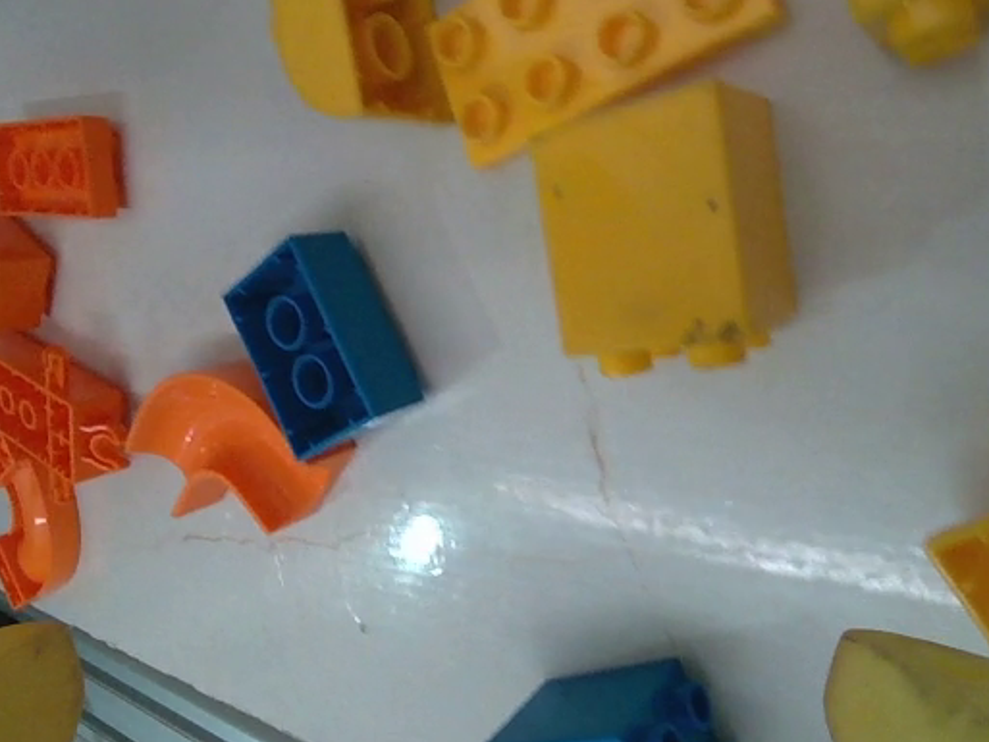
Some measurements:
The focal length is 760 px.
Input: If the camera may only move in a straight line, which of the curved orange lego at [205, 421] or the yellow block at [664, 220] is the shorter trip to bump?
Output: the yellow block
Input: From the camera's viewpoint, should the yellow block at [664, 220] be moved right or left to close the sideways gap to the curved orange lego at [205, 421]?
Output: left
